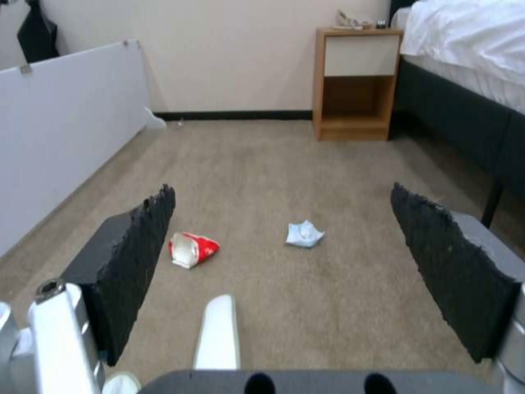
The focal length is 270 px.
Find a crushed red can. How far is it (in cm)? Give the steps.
Pixel: (190, 249)
Opposite edges: (168, 246), (210, 256)
Span in pixels = √((210 - 168)² + (256 - 246)²) = 43 px
Physical span ≈ 14.0 cm
Distance from the camera = focal length × physical span / span in pixels = 270 × 14.0 / 43 = 87.9 cm
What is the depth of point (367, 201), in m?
1.081
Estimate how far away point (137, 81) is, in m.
1.661
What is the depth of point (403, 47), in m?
1.303
